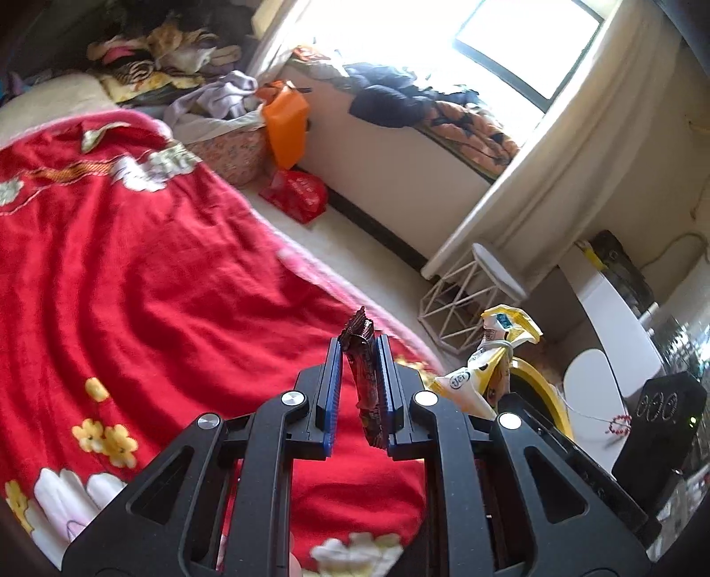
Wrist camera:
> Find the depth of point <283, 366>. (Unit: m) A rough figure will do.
~0.21 meters
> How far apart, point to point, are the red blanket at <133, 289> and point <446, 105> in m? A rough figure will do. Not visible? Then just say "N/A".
~1.42 meters
